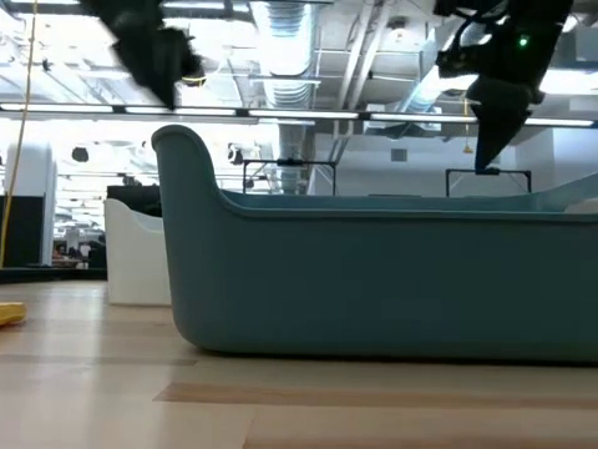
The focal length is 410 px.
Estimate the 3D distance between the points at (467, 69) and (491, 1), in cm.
6.5
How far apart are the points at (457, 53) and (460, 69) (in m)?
0.025
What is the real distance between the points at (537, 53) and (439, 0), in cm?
11.1
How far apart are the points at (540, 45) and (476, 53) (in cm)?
5.8
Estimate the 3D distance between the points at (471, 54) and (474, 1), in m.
0.048
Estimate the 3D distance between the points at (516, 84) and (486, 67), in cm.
7.1
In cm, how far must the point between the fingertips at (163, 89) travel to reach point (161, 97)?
1.9
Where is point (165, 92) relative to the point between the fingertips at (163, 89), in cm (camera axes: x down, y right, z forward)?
-0.4, -0.5, 1.9
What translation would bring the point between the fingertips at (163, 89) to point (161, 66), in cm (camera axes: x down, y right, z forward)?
-0.7, 0.5, -1.9
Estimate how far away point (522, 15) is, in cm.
39.8
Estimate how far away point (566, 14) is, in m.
0.393
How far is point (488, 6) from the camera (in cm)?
40.5
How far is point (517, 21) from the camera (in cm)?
40.2
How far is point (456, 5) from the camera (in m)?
0.414
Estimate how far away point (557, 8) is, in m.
0.386
